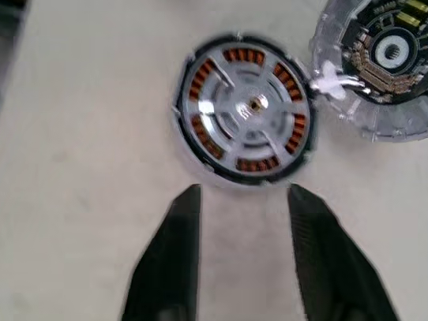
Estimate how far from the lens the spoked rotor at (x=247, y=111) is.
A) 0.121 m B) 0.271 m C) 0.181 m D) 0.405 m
C
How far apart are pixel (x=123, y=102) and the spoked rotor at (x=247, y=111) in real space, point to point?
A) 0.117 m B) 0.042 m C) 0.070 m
C
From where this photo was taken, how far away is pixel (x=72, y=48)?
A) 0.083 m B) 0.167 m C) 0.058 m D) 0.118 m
B
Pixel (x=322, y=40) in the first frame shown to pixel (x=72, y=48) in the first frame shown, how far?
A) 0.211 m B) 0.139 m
B
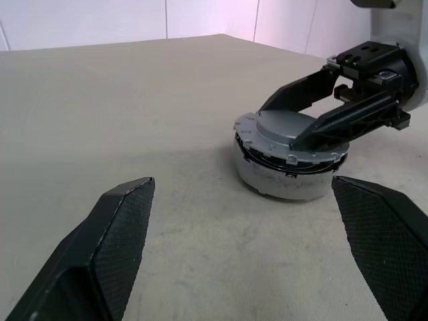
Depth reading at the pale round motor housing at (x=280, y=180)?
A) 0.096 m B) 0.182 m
B
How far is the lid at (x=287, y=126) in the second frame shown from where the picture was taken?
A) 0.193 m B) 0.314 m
A
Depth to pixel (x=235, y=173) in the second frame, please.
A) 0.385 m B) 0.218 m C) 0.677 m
B
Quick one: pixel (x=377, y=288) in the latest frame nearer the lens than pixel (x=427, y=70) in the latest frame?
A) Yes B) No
A
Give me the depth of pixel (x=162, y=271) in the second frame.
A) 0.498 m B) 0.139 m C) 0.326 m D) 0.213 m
B
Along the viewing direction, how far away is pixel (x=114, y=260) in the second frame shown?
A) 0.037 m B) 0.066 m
B
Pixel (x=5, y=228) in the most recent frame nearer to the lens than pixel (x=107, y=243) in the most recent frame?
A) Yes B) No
B
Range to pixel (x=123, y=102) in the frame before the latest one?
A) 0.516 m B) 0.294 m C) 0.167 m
C
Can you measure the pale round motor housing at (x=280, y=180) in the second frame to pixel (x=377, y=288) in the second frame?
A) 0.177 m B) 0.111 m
B
